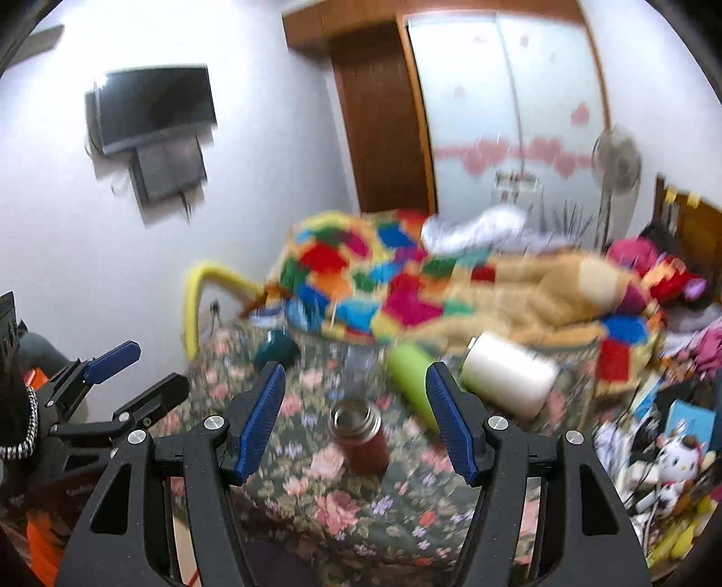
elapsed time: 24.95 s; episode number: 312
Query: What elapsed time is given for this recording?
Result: 24.95 s
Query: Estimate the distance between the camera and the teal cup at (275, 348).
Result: 1.7 ft
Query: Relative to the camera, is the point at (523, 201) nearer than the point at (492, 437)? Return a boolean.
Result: False
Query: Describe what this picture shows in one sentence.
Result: A gripper with blue-padded fingers reaches toward a table with a floral cloth and several cups or cylindrical containers on it, in a cluttered room with a colorful patchwork blanket, a plush toy and a wall-mounted screen.
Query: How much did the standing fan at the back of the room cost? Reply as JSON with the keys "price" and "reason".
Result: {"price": null, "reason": "The photo does not show what the fan cost, so I can't tell."}
